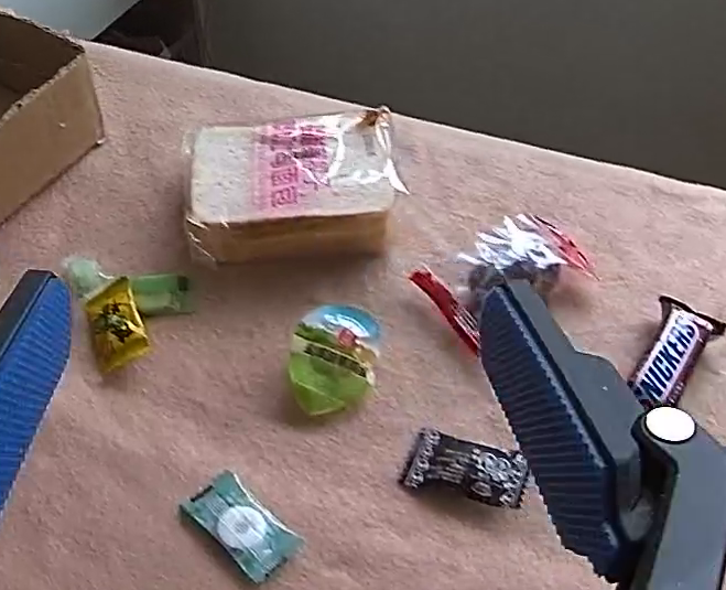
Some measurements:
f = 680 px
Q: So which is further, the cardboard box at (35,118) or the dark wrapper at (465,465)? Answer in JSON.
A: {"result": "cardboard box"}
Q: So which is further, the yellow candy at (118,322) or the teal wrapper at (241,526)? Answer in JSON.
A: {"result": "yellow candy"}
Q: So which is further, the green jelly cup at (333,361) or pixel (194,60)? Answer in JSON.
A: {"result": "pixel (194,60)"}
